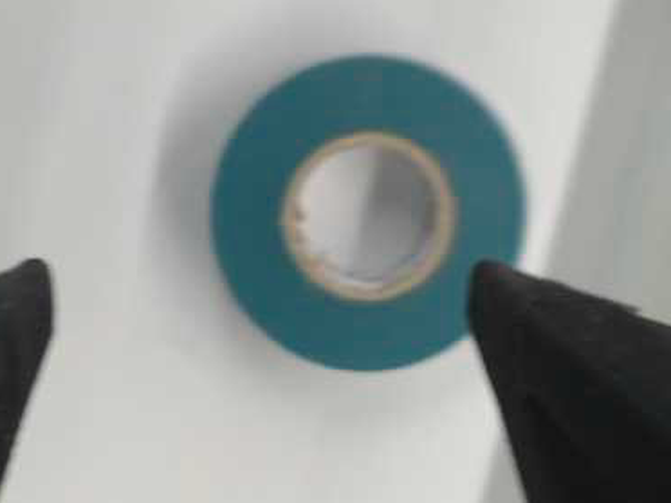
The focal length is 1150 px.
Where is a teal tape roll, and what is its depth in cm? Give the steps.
Location: (385, 96)
Edge pixels: (280, 341), (448, 80)
Apparent size = sqrt((448 - 280)**2 + (341 - 80)**2) = 310 px
Actual size ~ 7.0 cm
Distance = focal length * actual size / apparent size = 1150 * 7.0 / 310 = 26.0 cm
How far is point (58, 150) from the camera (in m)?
0.28
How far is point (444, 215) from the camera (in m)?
0.26
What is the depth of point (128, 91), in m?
0.28
